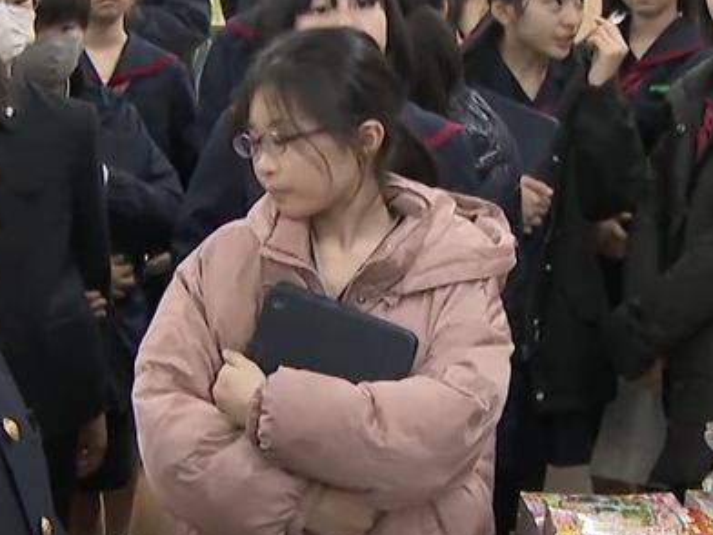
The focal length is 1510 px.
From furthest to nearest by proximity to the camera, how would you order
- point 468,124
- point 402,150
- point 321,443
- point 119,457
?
point 119,457 > point 468,124 > point 402,150 > point 321,443

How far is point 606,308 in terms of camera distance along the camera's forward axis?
2.96 m

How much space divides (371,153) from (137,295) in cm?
129

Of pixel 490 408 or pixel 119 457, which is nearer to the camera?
pixel 490 408

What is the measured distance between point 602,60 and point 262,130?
1.13 metres

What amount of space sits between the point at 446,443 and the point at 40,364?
881 millimetres

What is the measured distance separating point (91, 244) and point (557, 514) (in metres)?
0.91

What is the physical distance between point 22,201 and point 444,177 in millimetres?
665

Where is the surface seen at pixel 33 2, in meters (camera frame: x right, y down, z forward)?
(-0.59, -0.49, 2.82)

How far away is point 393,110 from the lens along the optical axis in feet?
6.73

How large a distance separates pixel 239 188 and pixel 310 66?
0.59 m

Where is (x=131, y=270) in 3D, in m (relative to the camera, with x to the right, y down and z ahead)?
(-0.45, 0.00, 3.13)

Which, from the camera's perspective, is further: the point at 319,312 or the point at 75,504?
the point at 75,504

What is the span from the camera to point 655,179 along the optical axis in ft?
9.69

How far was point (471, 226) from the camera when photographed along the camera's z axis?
2.07 m

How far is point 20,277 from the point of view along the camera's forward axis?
2452mm

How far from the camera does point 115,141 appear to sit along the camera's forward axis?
298 cm

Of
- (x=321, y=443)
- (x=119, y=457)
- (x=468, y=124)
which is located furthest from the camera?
(x=119, y=457)

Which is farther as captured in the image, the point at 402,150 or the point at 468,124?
the point at 468,124

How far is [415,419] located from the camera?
6.19ft

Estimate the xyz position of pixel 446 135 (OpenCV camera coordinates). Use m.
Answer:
(0.15, -0.21, 2.44)

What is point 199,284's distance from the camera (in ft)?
6.70

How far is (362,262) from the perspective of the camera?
2.02 metres
